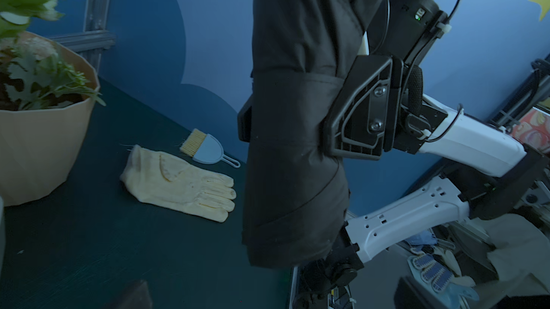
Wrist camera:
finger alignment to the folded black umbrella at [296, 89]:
0.4 in right, 2.0 in up
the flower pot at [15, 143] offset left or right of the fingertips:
11.9 in left
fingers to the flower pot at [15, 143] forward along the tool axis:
7.7 in
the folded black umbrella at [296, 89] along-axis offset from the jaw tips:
2.1 in
